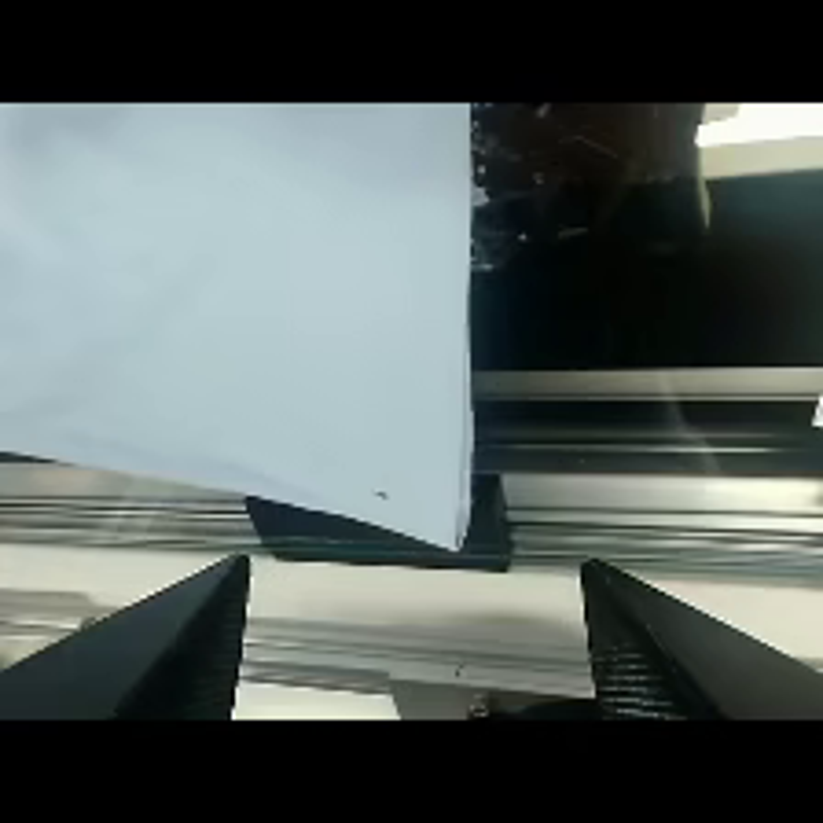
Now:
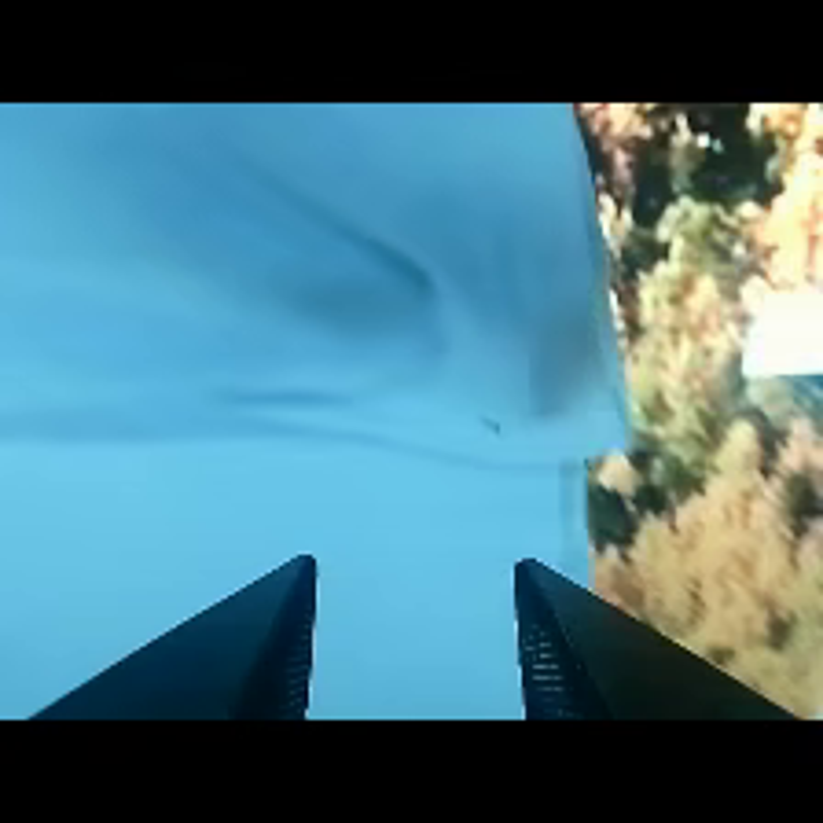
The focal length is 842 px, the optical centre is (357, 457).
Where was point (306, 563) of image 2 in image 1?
on the gripper
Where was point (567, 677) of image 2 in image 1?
on the gripper
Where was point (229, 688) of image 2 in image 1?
on the gripper
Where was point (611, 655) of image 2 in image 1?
on the gripper
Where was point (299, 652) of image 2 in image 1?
on the gripper
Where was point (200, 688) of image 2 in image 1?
on the gripper
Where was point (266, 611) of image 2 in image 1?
on the gripper
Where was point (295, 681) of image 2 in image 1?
on the gripper
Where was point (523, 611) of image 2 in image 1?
on the gripper
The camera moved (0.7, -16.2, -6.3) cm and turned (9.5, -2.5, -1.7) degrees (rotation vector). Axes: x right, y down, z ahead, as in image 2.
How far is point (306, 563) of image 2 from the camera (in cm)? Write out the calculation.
In image 1: it moves with the camera, so can't triangulate
Depth ≈ 16.1 cm
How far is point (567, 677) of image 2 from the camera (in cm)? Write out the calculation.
In image 1: it moves with the camera, so can't triangulate
Depth ≈ 13.9 cm
